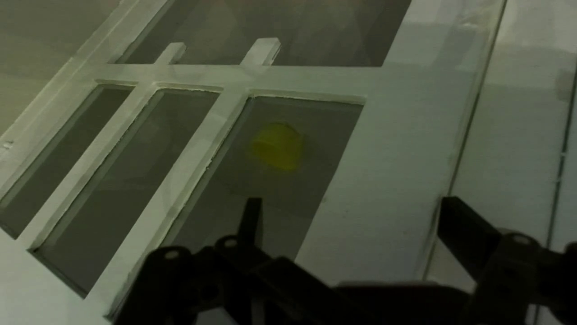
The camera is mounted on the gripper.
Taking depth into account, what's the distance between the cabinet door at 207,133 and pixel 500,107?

0.200 m.

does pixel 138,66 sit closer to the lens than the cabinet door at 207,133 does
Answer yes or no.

No.

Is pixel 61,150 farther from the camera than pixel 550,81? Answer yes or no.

Yes.

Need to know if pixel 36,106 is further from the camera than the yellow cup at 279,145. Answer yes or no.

Yes.

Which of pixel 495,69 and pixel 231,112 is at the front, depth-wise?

Pixel 495,69.

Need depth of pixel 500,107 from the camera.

0.195 m.

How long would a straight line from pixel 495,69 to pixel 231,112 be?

0.185 m.

